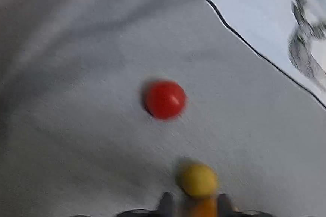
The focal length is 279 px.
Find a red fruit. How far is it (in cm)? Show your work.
Pixel: (165, 99)
Endpoints: (143, 100), (187, 100)
Span in pixels = 187 − 143 = 44 px
Real span ≈ 3.4 cm
Distance from the camera = focal length × real span / span in pixels = 279 × 3.4 / 44 = 21.6 cm
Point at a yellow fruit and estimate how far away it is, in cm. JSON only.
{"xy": [198, 179], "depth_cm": 20.8}
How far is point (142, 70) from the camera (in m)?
0.226
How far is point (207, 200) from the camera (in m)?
0.214
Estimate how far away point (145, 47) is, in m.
0.233
